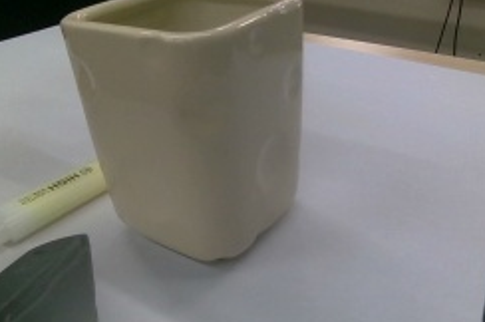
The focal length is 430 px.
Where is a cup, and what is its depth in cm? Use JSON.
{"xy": [187, 50], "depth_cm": 14.2}
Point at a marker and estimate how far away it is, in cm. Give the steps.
Location: (20, 217)
Edges: (36, 189), (52, 221)
Span in pixels = √((52 − 36)² + (221 − 189)²) = 36 px
Real span ≈ 2.0 cm
Depth = focal length × real span ÷ span in pixels = 430 × 2.0 ÷ 36 = 23.9 cm
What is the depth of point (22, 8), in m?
0.795
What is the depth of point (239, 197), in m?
0.185
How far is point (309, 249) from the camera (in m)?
0.216
